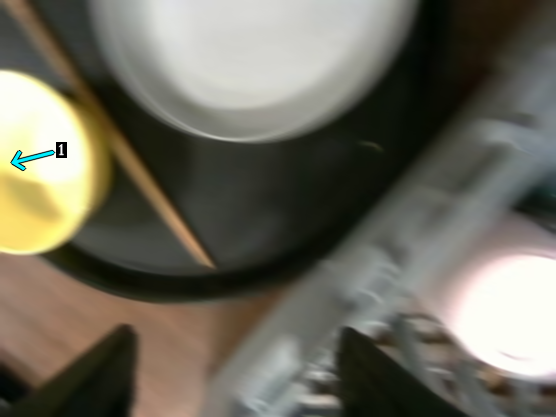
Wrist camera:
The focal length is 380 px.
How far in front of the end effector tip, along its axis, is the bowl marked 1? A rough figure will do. roughly 0.21 m
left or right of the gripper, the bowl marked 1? left
